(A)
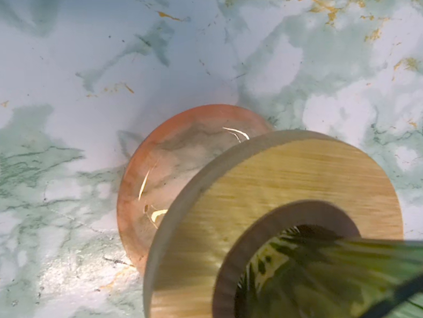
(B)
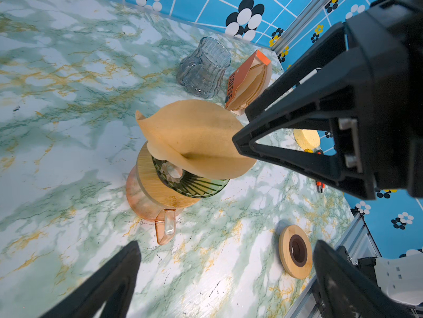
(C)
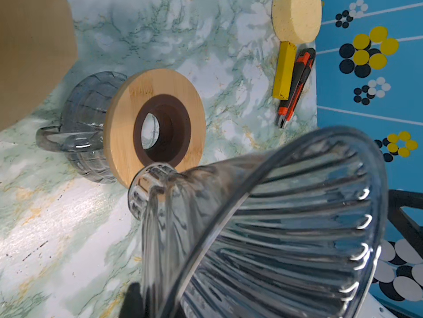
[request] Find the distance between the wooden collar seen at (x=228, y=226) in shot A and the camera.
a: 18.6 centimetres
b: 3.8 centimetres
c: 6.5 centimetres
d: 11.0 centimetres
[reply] d
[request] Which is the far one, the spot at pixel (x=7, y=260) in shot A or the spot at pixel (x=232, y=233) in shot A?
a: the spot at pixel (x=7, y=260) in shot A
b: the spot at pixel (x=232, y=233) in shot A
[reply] a
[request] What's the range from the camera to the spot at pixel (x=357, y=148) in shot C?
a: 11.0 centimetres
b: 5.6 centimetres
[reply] a
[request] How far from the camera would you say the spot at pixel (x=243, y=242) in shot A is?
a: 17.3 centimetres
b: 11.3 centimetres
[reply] b
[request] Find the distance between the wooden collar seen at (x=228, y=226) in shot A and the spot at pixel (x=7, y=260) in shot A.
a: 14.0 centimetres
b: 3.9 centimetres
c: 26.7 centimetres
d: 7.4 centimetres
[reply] a
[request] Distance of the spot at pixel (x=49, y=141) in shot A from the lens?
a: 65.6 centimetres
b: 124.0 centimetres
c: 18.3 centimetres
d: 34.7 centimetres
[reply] c
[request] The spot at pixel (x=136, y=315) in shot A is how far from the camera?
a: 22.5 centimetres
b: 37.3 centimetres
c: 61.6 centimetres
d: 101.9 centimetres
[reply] a
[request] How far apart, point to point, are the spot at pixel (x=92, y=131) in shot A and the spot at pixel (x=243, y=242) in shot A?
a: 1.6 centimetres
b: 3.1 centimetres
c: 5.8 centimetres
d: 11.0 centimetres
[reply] d
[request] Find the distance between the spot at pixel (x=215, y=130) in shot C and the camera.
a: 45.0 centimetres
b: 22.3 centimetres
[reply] a
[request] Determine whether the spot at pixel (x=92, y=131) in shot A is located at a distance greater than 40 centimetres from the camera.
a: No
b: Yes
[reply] a
